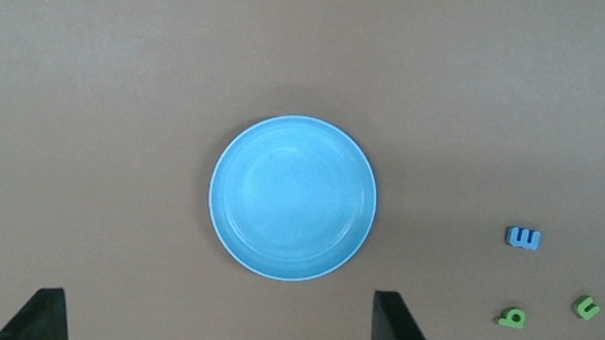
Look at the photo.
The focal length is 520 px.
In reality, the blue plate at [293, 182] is 7.8 in wide.
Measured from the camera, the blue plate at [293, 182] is 25.2 in away.
